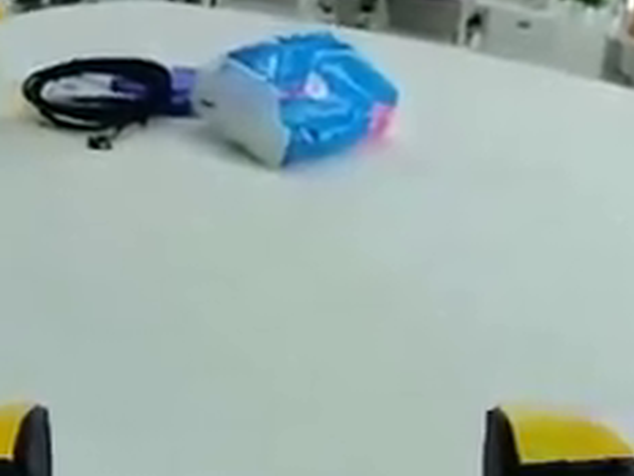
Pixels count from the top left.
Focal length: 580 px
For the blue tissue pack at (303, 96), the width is 101 mm.
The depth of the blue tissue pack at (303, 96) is 422 mm.
